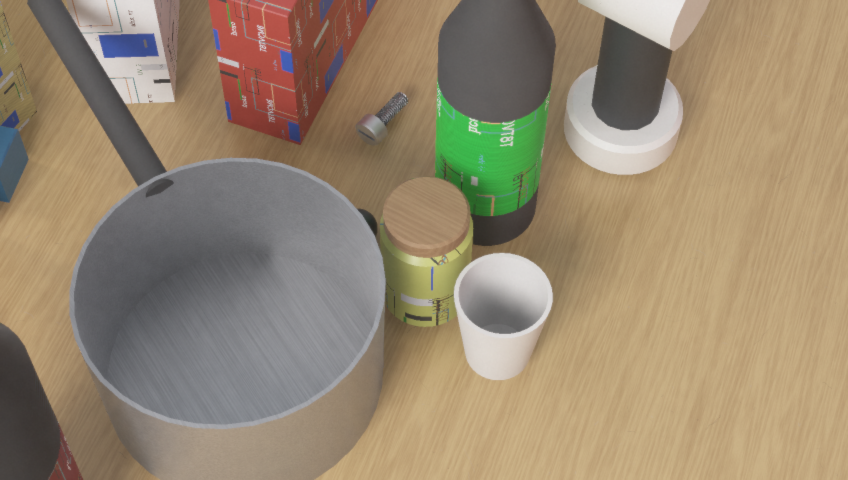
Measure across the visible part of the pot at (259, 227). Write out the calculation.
Actual size ≈ 18.2 cm
Opposite edges: (80, 252), (361, 214)
Apparent size = √((361 − 80)² + (252 − 214)²) = 284 px
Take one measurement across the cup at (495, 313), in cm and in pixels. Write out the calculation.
Actual size ≈ 6.2 cm
Opposite edges: (454, 296), (540, 332)
Apparent size = √((540 − 454)² + (332 − 296)²) = 93 px
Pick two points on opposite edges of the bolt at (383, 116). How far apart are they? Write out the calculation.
Actual size ≈ 4.9 cm
Opposite edges: (362, 138), (405, 95)
Apparent size = √((405 − 362)² + (138 − 95)²) = 61 px
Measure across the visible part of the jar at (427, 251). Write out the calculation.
Actual size ≈ 6.1 cm
Opposite edges: (380, 251), (471, 251)
Apparent size = 471 − 380 = 91 px
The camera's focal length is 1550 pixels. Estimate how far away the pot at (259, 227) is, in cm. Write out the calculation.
Distance = focal length × actual size / apparent size = 1550 × 18.2 / 284 = 99.3 cm
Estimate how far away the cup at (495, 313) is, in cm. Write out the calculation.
Distance = focal length × actual size / apparent size = 1550 × 6.2 / 93 = 103.3 cm
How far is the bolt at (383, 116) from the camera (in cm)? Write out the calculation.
Distance = focal length × actual size / apparent size = 1550 × 4.9 / 61 = 124.5 cm
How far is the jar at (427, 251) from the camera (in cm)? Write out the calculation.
Distance = focal length × actual size / apparent size = 1550 × 6.1 / 91 = 103.9 cm
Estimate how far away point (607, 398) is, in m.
1.070
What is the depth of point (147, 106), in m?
1.203
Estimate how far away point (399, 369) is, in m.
1.081
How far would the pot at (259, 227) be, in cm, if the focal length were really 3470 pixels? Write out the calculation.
Distance = focal length × actual size / apparent size = 3470 × 18.2 / 284 = 222.4 cm
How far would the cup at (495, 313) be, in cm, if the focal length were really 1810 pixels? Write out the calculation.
Distance = focal length × actual size / apparent size = 1810 × 6.2 / 93 = 120.7 cm
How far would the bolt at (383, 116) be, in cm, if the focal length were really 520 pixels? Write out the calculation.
Distance = focal length × actual size / apparent size = 520 × 4.9 / 61 = 41.8 cm
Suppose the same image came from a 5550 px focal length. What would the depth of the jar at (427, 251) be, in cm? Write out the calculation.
Distance = focal length × actual size / apparent size = 5550 × 6.1 / 91 = 372.0 cm
